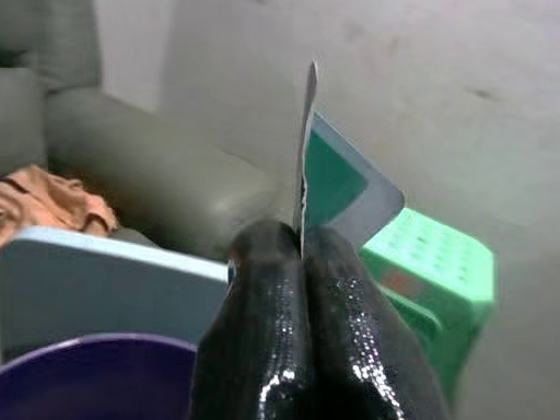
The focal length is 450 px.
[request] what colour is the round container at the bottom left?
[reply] dark purple
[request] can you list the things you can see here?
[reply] there's a pair of black gripper fingers, a thin flat wrapper-like piece, a bright green plastic object, a purple round container, a grey panel with a pale edge, an orange cloth and a grey-green sofa.
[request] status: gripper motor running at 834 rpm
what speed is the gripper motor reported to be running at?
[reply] it's reported to be running at 834 rpm.
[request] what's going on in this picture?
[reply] a gripper with shiny black fingers is holding a thin, flat green and grey-white piece, with a sofa and some containers behind it.
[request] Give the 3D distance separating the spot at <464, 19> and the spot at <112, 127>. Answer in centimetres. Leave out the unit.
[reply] 73.1
